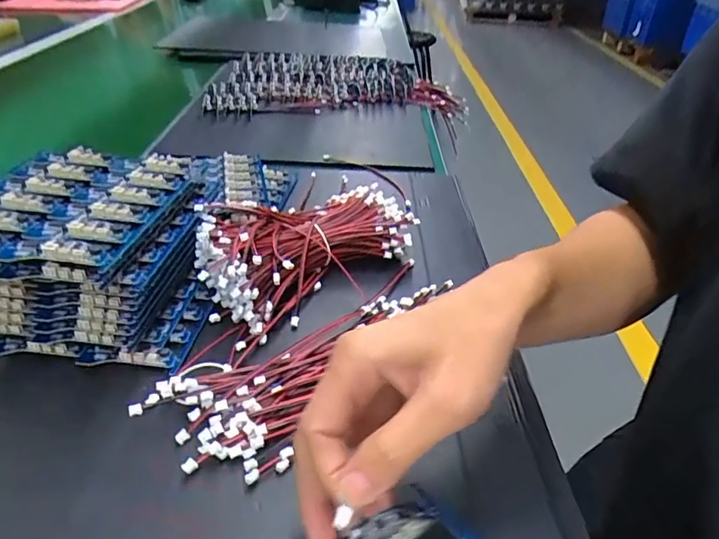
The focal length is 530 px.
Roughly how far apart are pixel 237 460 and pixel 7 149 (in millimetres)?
1118

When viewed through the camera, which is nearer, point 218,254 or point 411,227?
point 218,254

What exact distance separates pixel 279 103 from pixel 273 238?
19.12 inches

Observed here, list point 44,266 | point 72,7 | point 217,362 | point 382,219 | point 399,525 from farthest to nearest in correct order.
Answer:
point 72,7 → point 382,219 → point 217,362 → point 44,266 → point 399,525

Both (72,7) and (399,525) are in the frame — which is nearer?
(399,525)

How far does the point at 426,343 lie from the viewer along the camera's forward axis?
0.766ft

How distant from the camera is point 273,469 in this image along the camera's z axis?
0.303 meters

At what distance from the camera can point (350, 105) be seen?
34.01 inches

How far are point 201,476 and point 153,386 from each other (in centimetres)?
8.0

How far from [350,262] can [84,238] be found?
0.216 meters

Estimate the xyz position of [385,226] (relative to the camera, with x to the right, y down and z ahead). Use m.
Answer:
(0.023, -0.038, 0.476)

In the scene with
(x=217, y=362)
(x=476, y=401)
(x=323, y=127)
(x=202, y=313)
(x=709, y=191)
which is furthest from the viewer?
(x=323, y=127)

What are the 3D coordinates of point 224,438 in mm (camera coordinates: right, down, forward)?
(-79, 99, 310)

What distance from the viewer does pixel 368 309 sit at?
1.376 feet

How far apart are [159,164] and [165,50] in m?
0.757

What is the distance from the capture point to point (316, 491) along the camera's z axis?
0.809 feet

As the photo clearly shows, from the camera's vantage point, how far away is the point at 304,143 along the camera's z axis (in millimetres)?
810

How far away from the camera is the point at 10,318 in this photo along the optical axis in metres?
0.356

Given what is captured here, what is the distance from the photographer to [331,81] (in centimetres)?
90.9

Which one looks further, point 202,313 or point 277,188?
point 277,188

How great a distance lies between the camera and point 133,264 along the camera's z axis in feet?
1.155

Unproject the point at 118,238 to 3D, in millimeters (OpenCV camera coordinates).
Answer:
(-154, -20, 338)

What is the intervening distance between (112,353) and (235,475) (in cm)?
13.4
